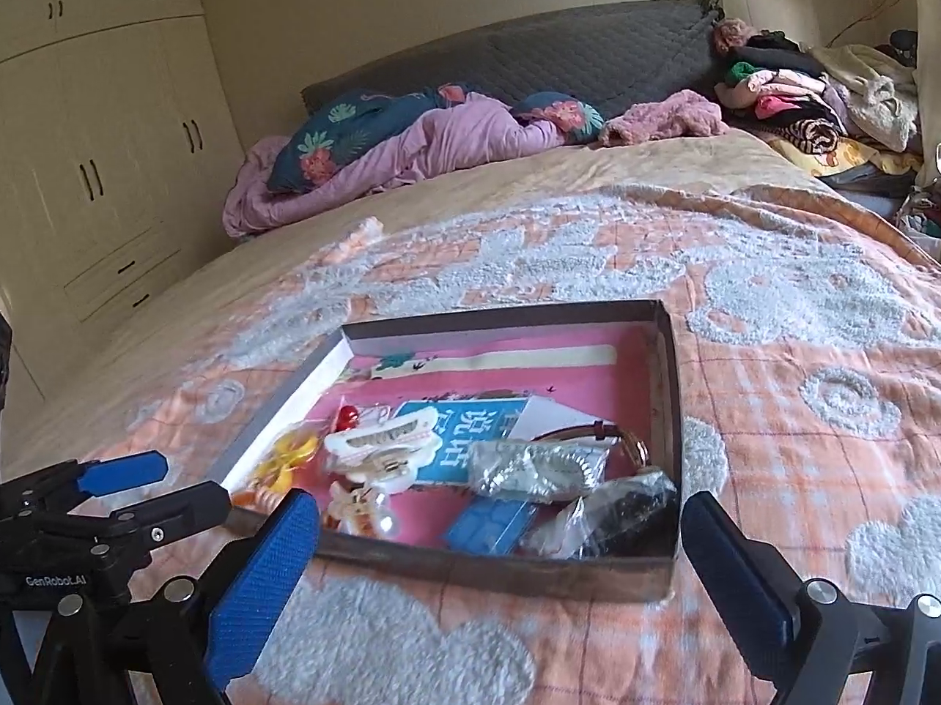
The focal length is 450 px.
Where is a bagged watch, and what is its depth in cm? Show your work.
Location: (541, 468)
Endpoints: (468, 473), (605, 470)
Size in pixels = √((605 − 468)² + (473 − 470)²) = 137 px
Physical size ≈ 6.9 cm
Depth = focal length × physical size ÷ size in pixels = 450 × 6.9 ÷ 137 = 22.7 cm
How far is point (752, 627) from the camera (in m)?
0.067
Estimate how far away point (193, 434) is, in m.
0.404
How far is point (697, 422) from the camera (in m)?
0.262
